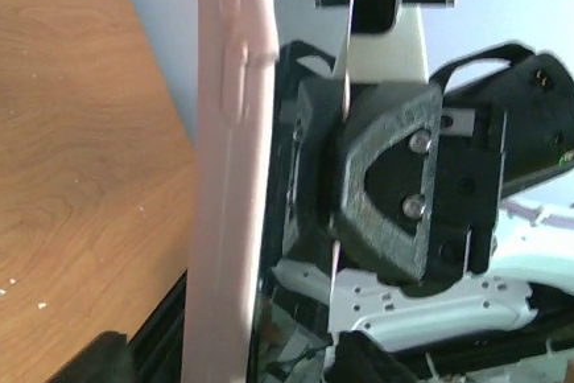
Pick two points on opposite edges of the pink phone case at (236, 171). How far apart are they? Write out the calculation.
True size ≈ 1.1 cm
Opposite edges: (197, 170), (268, 172)
Size in pixels = √((268 − 197)² + (172 − 170)²) = 71 px
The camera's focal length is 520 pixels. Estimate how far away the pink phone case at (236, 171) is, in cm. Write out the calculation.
Distance from the camera = focal length × true size / size in pixels = 520 × 1.1 / 71 = 8.1 cm
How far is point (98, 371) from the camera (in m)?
0.078
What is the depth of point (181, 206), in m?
0.676
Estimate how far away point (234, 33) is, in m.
0.069
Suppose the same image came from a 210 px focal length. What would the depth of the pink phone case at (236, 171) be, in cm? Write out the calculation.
Distance from the camera = focal length × true size / size in pixels = 210 × 1.1 / 71 = 3.3 cm
